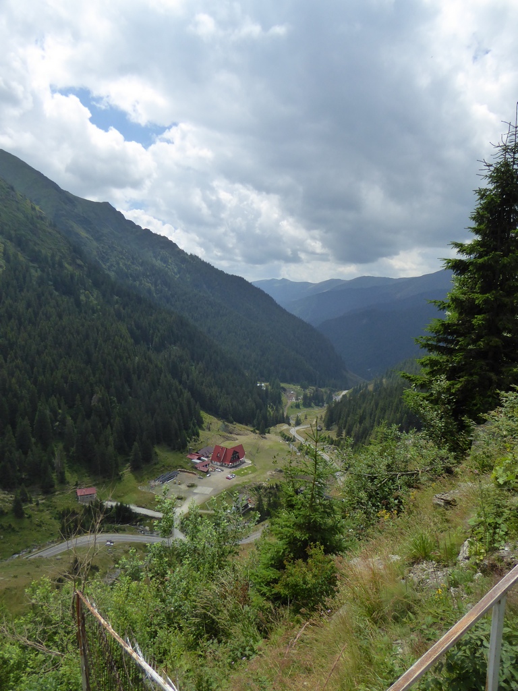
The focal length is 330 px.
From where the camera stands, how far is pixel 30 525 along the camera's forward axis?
70875mm

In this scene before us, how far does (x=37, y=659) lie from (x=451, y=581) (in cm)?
1635

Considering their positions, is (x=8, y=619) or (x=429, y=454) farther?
(x=8, y=619)

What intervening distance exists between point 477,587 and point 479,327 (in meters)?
10.1

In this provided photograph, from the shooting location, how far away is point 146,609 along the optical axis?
11.5 m

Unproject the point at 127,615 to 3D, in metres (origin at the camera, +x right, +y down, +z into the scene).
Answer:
(-4.44, 9.13, 11.20)

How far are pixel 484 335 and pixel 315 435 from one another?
7809mm

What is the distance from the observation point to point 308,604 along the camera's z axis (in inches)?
295

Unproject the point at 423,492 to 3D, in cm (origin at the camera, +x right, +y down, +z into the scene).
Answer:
(471, 421, 948)

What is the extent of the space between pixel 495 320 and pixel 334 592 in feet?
34.8

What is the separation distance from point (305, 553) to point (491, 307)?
1057cm

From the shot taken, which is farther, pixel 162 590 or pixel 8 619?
pixel 8 619

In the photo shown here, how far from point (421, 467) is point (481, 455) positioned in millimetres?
3344

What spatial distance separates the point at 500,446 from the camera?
7684mm

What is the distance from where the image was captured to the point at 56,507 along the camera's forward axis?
254 feet

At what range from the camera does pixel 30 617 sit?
1639 cm

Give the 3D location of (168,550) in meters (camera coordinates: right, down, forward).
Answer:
(-4.31, 9.75, 15.69)

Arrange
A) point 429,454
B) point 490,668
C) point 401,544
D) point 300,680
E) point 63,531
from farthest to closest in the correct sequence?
point 63,531 → point 429,454 → point 401,544 → point 300,680 → point 490,668

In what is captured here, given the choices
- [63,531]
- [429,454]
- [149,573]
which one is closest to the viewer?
[429,454]

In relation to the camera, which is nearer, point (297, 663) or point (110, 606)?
point (297, 663)

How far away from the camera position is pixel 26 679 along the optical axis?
1230 centimetres

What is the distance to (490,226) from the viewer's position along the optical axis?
12.6 m

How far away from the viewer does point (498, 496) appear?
18.5ft
